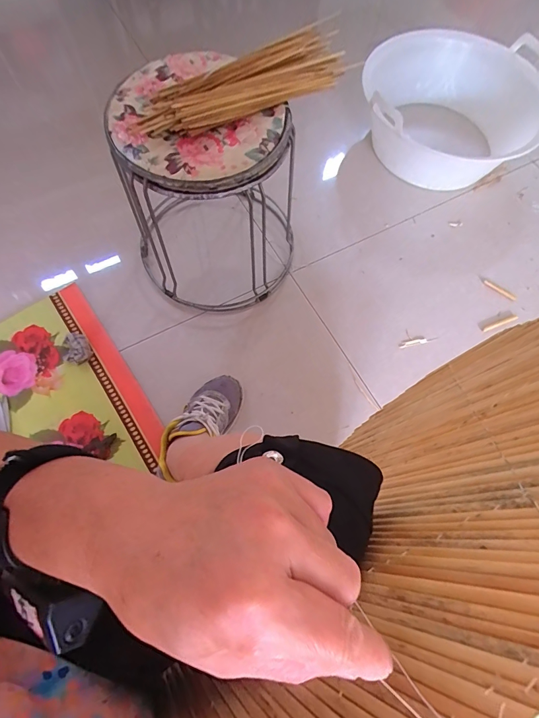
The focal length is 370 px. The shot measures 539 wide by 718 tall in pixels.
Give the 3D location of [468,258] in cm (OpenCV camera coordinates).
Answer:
(49.6, -25.1, 91.7)

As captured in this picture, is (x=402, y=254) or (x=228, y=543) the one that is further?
(x=402, y=254)

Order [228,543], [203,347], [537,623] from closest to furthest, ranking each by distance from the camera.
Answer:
[228,543] < [537,623] < [203,347]

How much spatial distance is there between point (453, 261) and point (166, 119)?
0.717m

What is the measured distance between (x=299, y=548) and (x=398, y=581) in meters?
0.156

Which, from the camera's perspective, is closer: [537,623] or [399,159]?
[537,623]

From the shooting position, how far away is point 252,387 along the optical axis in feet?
2.554

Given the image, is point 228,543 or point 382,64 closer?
point 228,543

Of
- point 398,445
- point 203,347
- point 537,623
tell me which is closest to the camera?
point 537,623

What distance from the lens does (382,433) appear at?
54.7cm

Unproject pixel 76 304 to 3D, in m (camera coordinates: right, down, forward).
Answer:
(-0.430, -0.121, 0.819)

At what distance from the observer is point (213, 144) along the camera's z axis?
1.845 ft

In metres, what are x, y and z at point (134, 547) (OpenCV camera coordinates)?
(-0.055, 0.077, 0.151)

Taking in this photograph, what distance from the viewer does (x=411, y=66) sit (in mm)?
989

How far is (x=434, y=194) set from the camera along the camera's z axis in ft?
3.314

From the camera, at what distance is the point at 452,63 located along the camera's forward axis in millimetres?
978

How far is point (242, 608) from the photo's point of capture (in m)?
0.118

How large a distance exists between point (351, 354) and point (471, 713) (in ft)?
2.233

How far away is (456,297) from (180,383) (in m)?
0.665

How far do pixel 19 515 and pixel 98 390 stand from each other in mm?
619

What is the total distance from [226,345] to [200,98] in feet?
1.482

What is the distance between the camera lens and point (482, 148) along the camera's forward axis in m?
1.060

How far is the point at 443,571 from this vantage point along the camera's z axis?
22.7 cm
